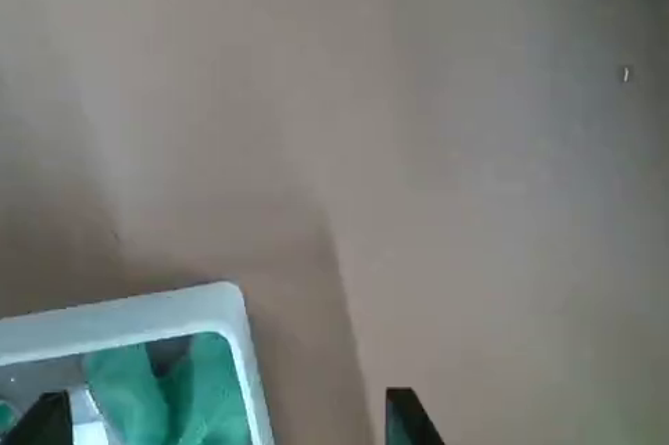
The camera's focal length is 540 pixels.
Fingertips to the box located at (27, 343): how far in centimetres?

20.5

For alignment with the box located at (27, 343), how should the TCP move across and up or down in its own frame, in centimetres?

13.0 to the left; 4.4 down

